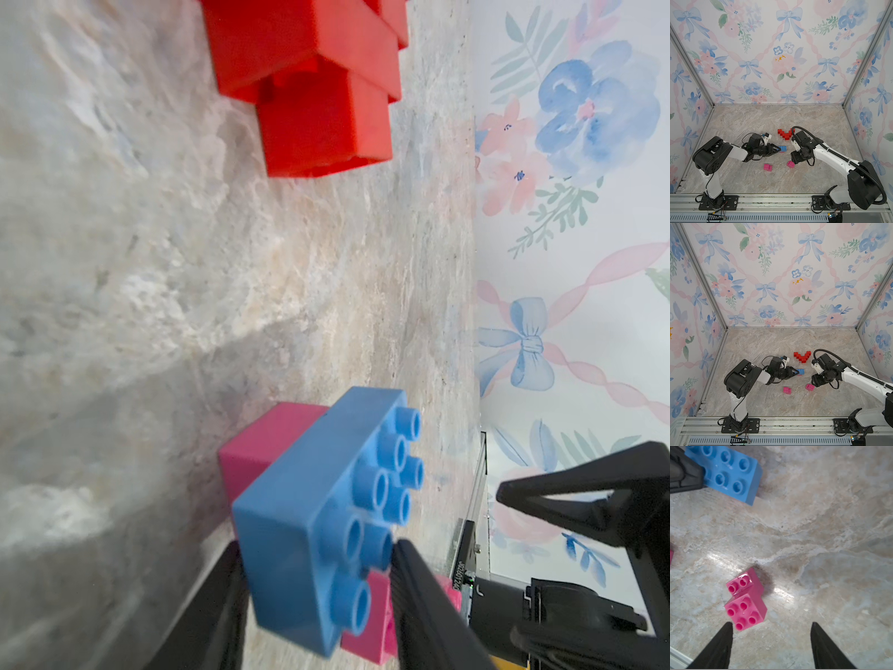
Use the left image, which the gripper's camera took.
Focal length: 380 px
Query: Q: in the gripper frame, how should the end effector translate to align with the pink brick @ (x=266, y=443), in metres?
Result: 0.014 m to the left / 0.021 m up
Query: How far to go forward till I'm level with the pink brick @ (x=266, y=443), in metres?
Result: about 0.014 m
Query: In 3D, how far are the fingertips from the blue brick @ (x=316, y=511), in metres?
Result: about 0.030 m
